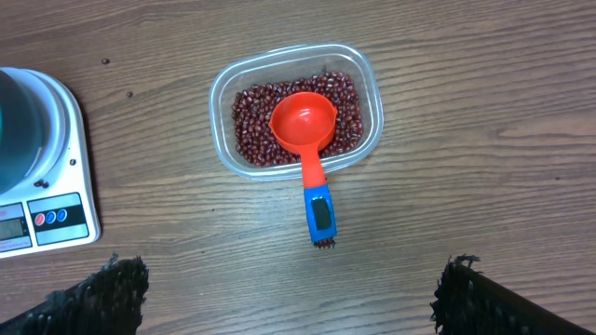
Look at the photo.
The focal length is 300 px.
(1) hand lined up w/ the bowl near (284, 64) to within 1.7 centimetres? Return a boolean.
Solution: False
(2) how far ahead along the gripper direction is the scoop
Answer in centimetres. A rough figure will do. Don't use digits.
Solution: Twenty-four centimetres.
(3) How far do the fingertips need to slide left or right to match up with the white scale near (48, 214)? Answer in centimetres. A rough figure will do. Don't use digits.
Solution: Left: twenty-nine centimetres.
(4) how far forward must the claw go to be level with the white scale
Answer in centimetres. A rough figure will do. Don't use digits.
Solution: Twenty-three centimetres.
(5) Distance from the jaw tips to the bowl along the approach axis? Answer in centimetres. A rough figure will do. Don't use digits.
Solution: Twenty-four centimetres.
